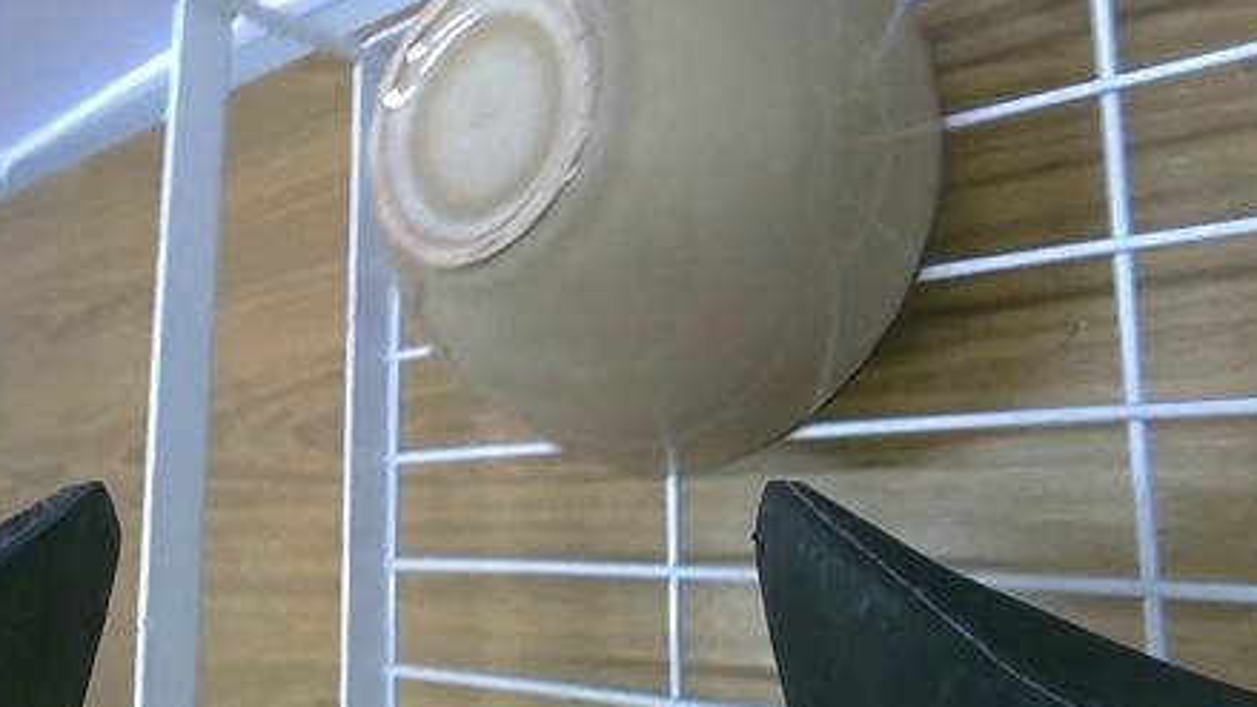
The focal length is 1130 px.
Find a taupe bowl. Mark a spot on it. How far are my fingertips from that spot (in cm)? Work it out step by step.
Where the fingertips would meet: at (431, 515), depth ≈ 14.9 cm
Taupe bowl: at (657, 176), depth ≈ 17.8 cm
Forward = object depth − fingertip depth = 17.8 − 14.9 = 2.9 cm
Right of the fingertips ≈ 3.4 cm
Down from the fingertips ≈ -5.0 cm
Straight-line distance = √(forward² + right² + down²) = √(2.9² + 3.4² + (-5.0)²) = 6.7 cm
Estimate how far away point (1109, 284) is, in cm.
21.3
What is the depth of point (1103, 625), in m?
0.206
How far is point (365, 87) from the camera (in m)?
0.298
